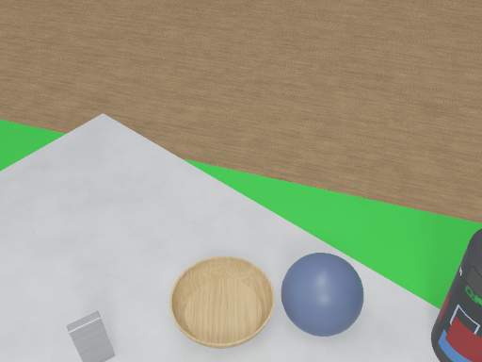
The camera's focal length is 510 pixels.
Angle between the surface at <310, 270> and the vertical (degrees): 69 degrees
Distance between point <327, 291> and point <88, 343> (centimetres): 19cm
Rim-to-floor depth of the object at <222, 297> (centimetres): 2cm
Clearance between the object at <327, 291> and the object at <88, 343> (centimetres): 14cm
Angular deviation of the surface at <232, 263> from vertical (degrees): 20 degrees
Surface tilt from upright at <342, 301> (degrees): 41 degrees
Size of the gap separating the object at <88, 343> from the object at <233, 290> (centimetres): 5cm
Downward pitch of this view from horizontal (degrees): 43 degrees
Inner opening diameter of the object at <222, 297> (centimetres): 9cm
